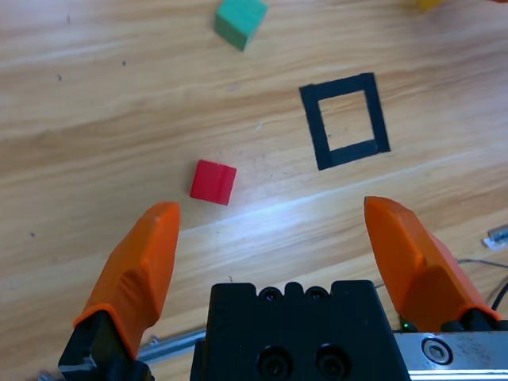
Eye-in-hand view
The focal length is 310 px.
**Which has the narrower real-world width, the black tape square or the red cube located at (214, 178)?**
the red cube

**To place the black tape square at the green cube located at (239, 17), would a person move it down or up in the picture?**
up

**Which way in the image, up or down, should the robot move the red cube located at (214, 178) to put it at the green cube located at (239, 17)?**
up

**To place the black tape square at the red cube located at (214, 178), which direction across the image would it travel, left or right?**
left

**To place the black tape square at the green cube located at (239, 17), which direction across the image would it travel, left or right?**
left

